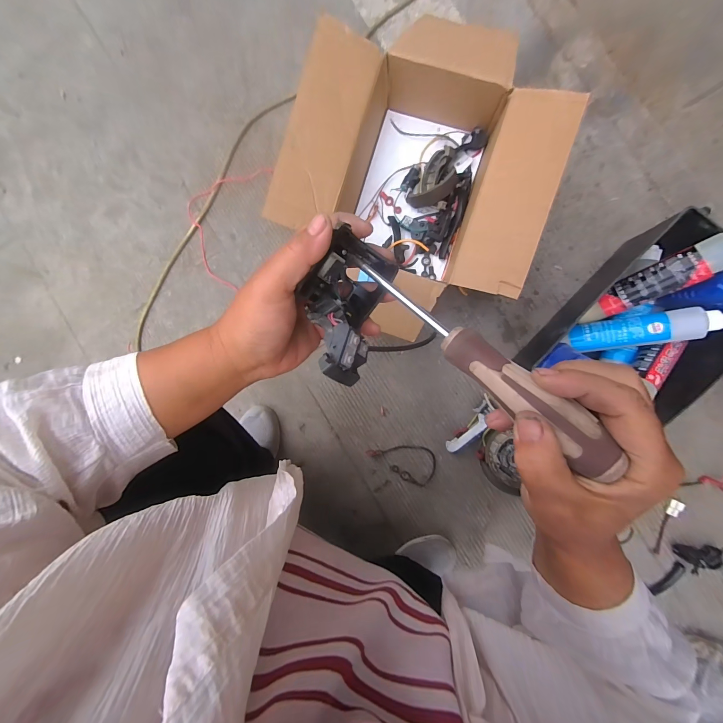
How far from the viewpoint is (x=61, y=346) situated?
748 millimetres

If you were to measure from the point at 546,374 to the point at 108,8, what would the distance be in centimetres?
112.7

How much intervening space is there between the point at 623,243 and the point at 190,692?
2.614 feet

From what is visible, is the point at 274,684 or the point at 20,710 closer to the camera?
the point at 20,710

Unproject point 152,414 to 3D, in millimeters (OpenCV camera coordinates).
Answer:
(-143, 36, 221)

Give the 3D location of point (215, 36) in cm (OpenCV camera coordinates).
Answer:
(-30.1, -67.2, 66.9)

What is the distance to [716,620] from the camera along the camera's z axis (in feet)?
1.975

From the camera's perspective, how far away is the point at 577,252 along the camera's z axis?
0.605 meters

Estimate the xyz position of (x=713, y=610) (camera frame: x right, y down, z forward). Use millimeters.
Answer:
(656, 464, 604)

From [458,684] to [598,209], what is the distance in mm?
728

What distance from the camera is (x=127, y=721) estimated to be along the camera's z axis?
11.2 cm

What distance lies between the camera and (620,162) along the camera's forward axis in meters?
0.597

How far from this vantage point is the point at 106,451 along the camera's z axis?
21.3 cm

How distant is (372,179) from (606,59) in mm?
476

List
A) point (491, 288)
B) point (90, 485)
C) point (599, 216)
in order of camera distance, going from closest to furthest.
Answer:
point (90, 485)
point (491, 288)
point (599, 216)

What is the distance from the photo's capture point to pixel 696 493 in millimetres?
599

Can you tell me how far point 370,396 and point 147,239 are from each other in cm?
59.5

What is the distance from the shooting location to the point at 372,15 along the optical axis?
641 mm

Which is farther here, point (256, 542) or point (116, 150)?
point (116, 150)

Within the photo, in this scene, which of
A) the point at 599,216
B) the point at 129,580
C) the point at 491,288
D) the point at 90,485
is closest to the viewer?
the point at 129,580

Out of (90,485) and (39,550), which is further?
(90,485)

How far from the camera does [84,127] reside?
711mm

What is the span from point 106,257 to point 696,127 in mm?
1193
